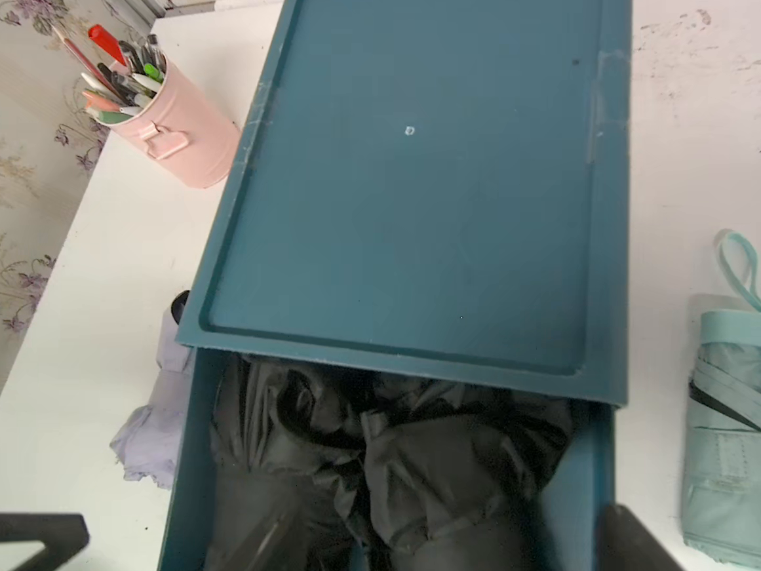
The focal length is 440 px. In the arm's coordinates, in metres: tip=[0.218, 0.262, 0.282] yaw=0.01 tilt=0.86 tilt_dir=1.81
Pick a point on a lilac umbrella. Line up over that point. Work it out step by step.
Lilac umbrella: at (149, 432)
Where the gripper would land: (493, 503)
Error right in the picture ≈ -0.313 m
Error up in the picture ≈ 0.032 m
Picture right, in the arm's axes = (cos(yaw), sin(yaw)) = (cos(0.01), sin(0.01)) = (1.000, 0.010)
Picture up, in the arm's axes = (-sin(yaw), cos(yaw)) = (-0.010, 1.000)
Move = error right × picture right + error up × picture up = -0.313 × (1.000, 0.010) + 0.032 × (-0.010, 1.000) = (-0.313, 0.029) m
New position = tip + move = (0.218, 0.262) + (-0.313, 0.029) = (-0.095, 0.291) m
Length of the move = √((-0.313)² + 0.029²) = 0.314 m
Lined up before moving (within 0.02 m)? 0.314 ≥ 0.02, so no
